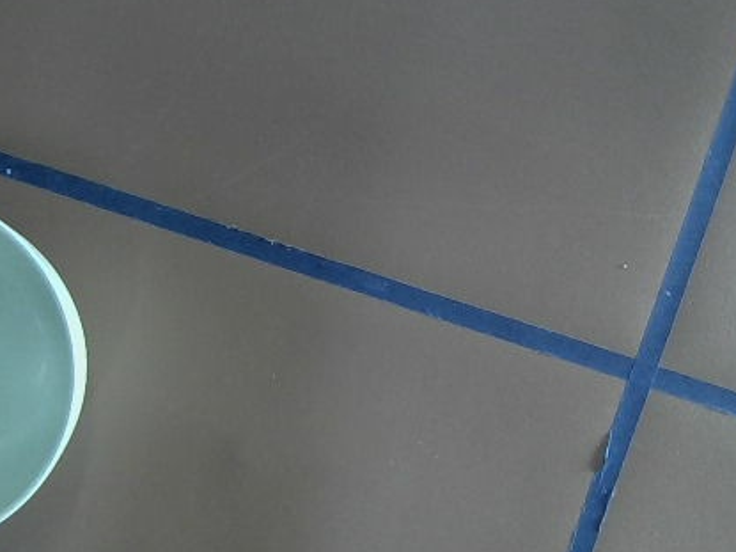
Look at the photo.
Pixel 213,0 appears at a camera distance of 35.5cm.
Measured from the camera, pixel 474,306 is 35.4cm away.
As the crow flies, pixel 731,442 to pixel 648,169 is 12.3cm.
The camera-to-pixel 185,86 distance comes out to 35.5cm.
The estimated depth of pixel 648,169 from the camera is 35.3cm.
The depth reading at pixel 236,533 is 35.7cm.
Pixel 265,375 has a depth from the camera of 35.6cm.
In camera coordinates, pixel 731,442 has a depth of 35.4cm.
